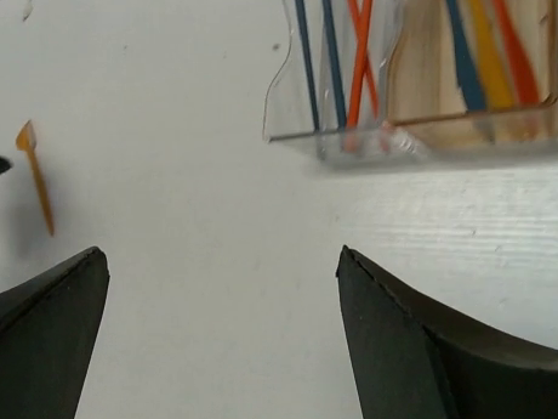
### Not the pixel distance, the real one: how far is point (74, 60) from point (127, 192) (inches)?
8.5 inches

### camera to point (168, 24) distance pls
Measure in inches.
18.9 inches

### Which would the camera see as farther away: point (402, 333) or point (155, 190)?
point (155, 190)

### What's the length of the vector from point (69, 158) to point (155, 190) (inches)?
6.3 inches

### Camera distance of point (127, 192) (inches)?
18.6 inches

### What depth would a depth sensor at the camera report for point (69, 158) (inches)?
21.3 inches

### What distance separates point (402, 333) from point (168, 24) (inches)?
18.2 inches

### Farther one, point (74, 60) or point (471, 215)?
point (74, 60)

